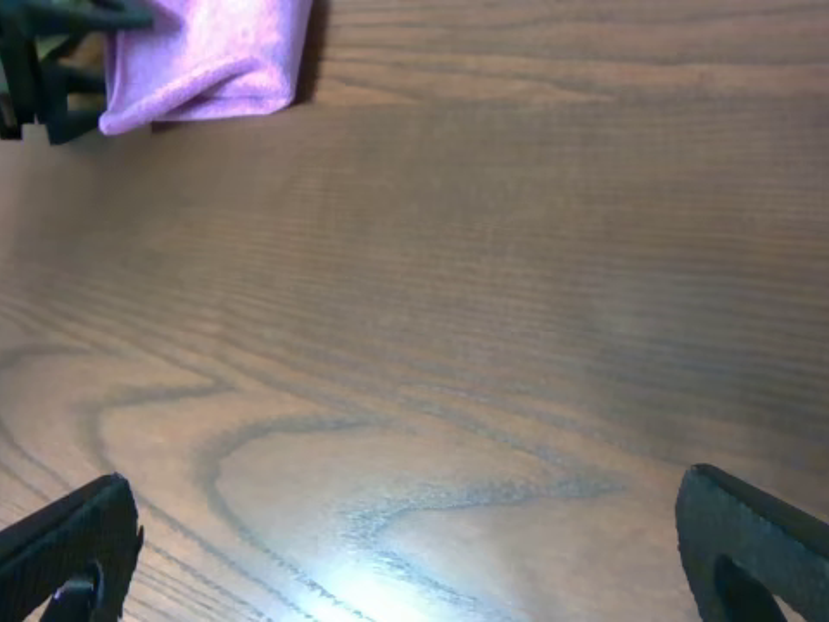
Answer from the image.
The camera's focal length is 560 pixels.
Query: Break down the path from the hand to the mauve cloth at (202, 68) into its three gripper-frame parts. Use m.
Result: left: 0.119 m; up: 0.063 m; forward: 0.297 m
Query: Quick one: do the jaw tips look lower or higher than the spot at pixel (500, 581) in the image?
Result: higher
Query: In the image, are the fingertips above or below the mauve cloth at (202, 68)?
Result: below
